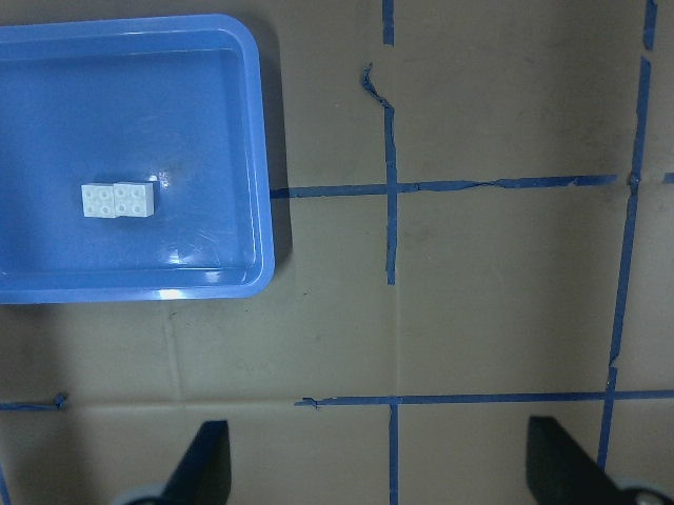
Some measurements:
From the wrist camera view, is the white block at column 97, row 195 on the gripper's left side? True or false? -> true
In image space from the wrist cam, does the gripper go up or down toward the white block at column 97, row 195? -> up
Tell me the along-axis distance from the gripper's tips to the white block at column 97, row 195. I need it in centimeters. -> ~33.5cm
